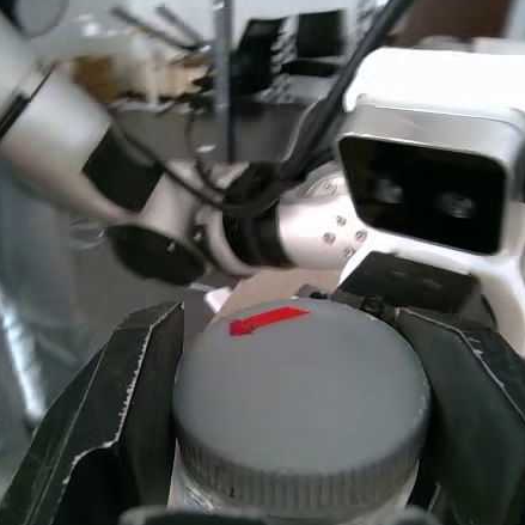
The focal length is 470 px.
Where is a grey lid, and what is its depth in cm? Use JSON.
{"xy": [297, 394], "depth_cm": 8.0}
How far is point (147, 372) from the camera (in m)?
0.073
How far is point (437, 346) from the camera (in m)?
0.084
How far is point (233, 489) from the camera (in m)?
0.071
